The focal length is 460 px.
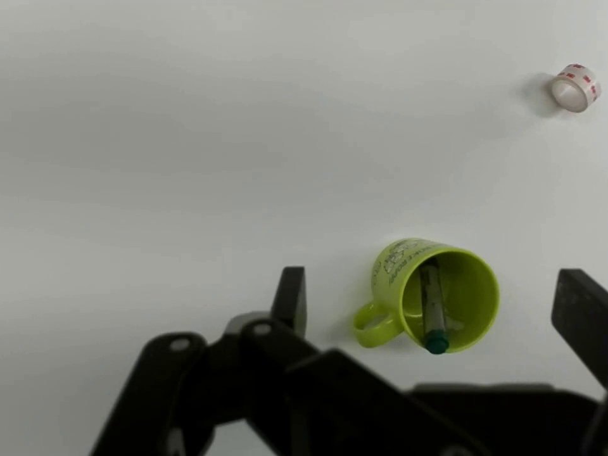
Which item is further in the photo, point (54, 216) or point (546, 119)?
point (546, 119)

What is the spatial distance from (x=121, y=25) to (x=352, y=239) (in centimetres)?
27.5

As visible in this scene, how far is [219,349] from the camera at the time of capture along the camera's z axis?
11.7 centimetres

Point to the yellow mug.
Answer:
[392,287]

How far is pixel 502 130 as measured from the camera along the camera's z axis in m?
0.45

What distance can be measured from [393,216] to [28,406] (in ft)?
1.21

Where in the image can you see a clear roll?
[584,81]

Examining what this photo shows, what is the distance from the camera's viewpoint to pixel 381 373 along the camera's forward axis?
1.507 feet

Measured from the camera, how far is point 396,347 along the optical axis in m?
0.46

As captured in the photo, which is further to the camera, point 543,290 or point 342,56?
point 543,290

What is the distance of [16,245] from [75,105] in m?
0.13

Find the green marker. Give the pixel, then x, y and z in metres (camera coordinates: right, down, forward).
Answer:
[432, 298], at (0.107, 0.059, 0.377)

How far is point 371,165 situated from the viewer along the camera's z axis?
44.2cm

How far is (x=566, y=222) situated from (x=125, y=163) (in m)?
0.43

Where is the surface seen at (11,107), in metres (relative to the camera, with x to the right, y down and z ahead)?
(-0.241, -0.100, 0.411)

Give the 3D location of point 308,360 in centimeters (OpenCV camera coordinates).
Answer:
(0.1, 2.8, 9.7)

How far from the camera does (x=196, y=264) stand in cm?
43.3

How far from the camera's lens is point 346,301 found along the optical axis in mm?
450

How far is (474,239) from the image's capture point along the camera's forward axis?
457mm
